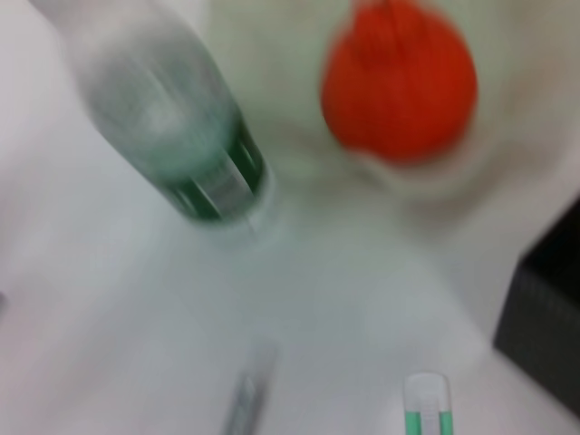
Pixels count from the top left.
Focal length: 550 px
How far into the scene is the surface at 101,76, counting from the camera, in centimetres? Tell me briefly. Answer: The estimated depth of the surface at 101,76 from the camera is 21.5 centimetres.
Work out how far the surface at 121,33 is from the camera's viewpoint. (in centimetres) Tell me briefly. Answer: Measured from the camera, the surface at 121,33 is 20.8 centimetres away.
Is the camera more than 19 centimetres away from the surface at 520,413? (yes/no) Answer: yes
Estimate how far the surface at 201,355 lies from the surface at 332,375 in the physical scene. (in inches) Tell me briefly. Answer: The distance separating the surface at 332,375 and the surface at 201,355 is roughly 2.9 inches.
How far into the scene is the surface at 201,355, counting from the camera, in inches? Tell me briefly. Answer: The distance between the lens and the surface at 201,355 is 12.0 inches.
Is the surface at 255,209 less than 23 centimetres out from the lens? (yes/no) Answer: no
